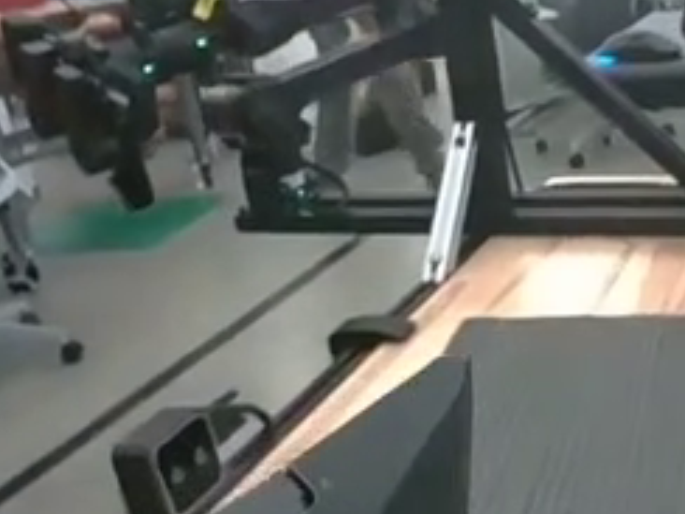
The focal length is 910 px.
Query: Say the depth of point column 346, row 183. [feet] Format: JSON
Result: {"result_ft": 3.2}
Query: Please report the distance between the lens and point column 318, row 301. [feet] Format: JSON
Result: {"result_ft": 9.9}
Query: Distance from camera: which is greater, point column 228, row 141 or point column 94, row 304? Format: JSON
Result: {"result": "point column 94, row 304"}
Query: Camera-wise, point column 141, row 363 or point column 206, row 195, which is closer? Format: JSON
Result: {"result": "point column 141, row 363"}
Query: I want to know how far point column 119, row 299 is from the camera. [feet] Format: JSON
Result: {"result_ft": 11.1}
Query: how far point column 228, row 141 from point column 94, row 304
[feet] Format: JSON
Result: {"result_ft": 8.3}
